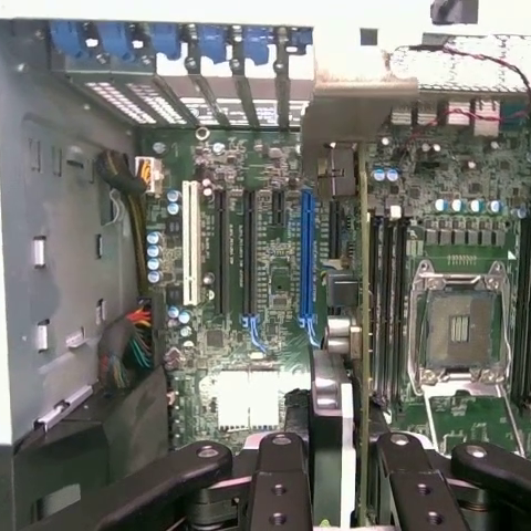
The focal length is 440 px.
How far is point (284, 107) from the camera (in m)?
0.256
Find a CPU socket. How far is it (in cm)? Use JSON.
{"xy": [459, 349], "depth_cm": 32.4}
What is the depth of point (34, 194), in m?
0.189
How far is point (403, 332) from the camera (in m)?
0.321
